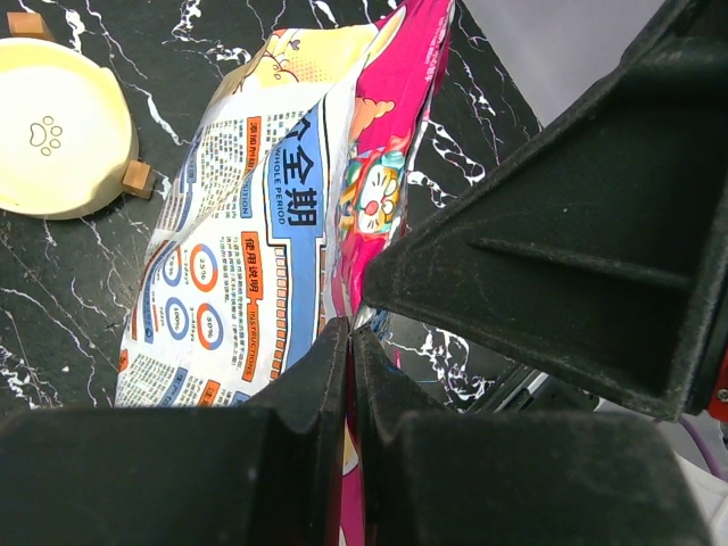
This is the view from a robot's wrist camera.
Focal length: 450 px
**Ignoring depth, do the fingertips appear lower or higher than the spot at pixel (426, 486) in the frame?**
Higher

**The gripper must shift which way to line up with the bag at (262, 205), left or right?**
Left

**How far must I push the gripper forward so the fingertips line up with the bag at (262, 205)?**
2.4 inches

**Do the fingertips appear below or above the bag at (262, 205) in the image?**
Below

